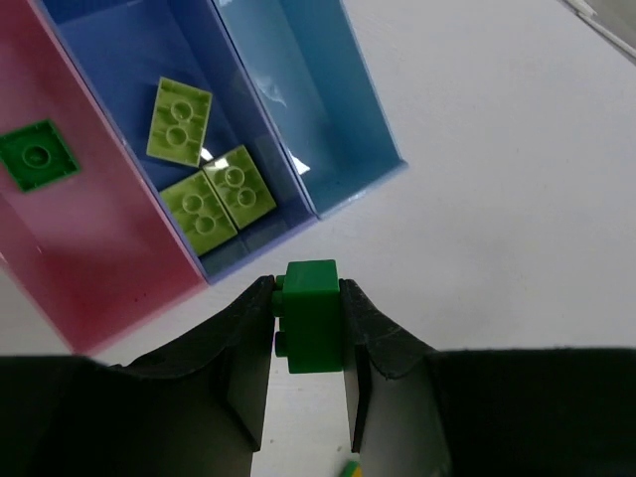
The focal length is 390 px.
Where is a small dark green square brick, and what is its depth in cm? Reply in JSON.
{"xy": [312, 337], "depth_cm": 12.9}
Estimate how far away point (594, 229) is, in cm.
48.3
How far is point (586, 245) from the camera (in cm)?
48.1
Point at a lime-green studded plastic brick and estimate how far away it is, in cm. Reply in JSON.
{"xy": [182, 104], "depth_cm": 24.1}
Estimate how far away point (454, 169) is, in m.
0.372
